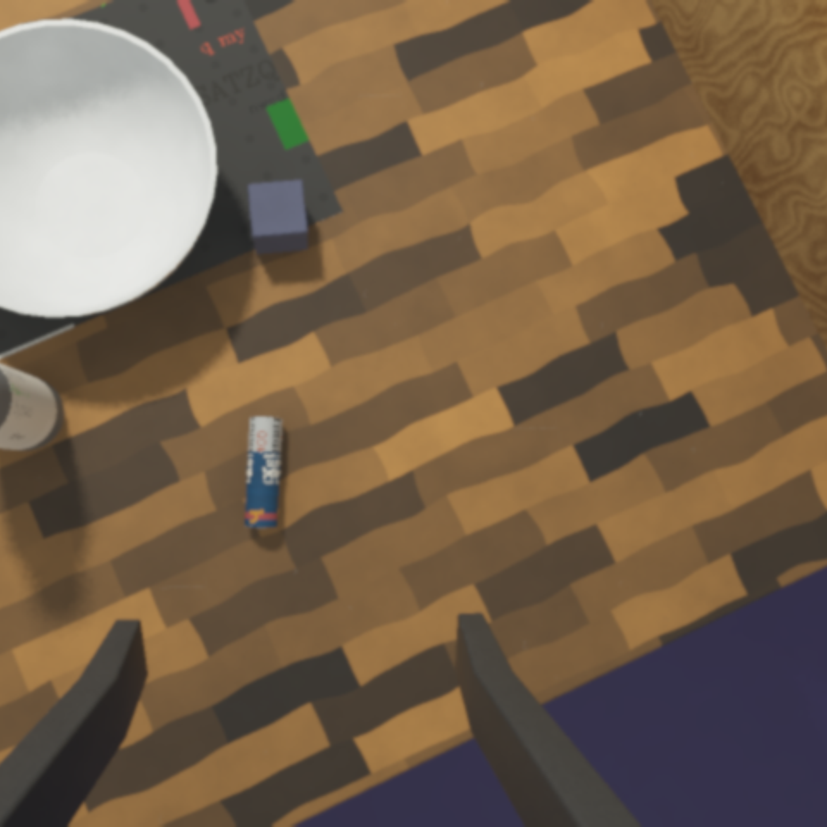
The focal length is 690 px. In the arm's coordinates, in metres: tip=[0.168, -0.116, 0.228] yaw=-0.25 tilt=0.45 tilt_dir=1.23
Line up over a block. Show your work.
Block: pixel (278, 216)
Going straight down, the gripper lands at: (301, 534)
Error right in the picture ≈ -0.012 m
Error up in the picture ≈ 0.203 m
Picture right, in the arm's axes = (cos(yaw), sin(yaw)) = (cos(-0.25), sin(-0.25)) = (0.969, -0.247)
Picture up, in the arm's axes = (-sin(yaw), cos(yaw)) = (0.247, 0.969)
Move = error right * picture right + error up * picture up = -0.012 * (0.969, -0.247) + 0.203 * (0.247, 0.969) = (0.039, 0.200) m
Goal = tip + move = (0.168, -0.116) + (0.039, 0.200) = (0.207, 0.084) m
Distance to move = sqrt(0.039^2 + 0.200^2) = 0.204 m
Lined up already (within 0.02 m)? 0.204 >= 0.02, so no
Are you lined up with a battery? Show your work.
Battery: pixel (262, 472)
Going straight down, the gripper lands at: (301, 534)
Error right in the picture ≈ -0.024 m
Error up in the picture ≈ 0.041 m
Picture right, in the arm's axes = (cos(yaw), sin(yaw)) = (cos(-0.25), sin(-0.25)) = (0.969, -0.247)
Picture up, in the arm's axes = (-sin(yaw), cos(yaw)) = (0.247, 0.969)
Move = error right * picture right + error up * picture up = -0.024 * (0.969, -0.247) + 0.041 * (0.247, 0.969) = (-0.013, 0.046) m
Goal = tip + move = (0.168, -0.116) + (-0.013, 0.046) = (0.155, -0.070) m
Distance to move = sqrt((-0.013)^2 + 0.046^2) = 0.048 m
Lined up (within 0.02 m)? 0.048 >= 0.02, so no
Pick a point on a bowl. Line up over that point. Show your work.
Bowl: pixel (59, 167)
Going straight down, the gripper lands at: (301, 534)
Error right in the picture ≈ -0.161 m
Error up in the picture ≈ 0.249 m
Picture right, in the arm's axes = (cos(yaw), sin(yaw)) = (cos(-0.25), sin(-0.25)) = (0.969, -0.247)
Picture up, in the arm's axes = (-sin(yaw), cos(yaw)) = (0.247, 0.969)
Move = error right * picture right + error up * picture up = -0.161 * (0.969, -0.247) + 0.249 * (0.247, 0.969) = (-0.095, 0.281) m
Goal = tip + move = (0.168, -0.116) + (-0.095, 0.281) = (0.073, 0.165) m
Distance to move = sqrt((-0.095)^2 + 0.281^2) = 0.297 m
Lined up already (within 0.02 m)? 0.297 >= 0.02, so no
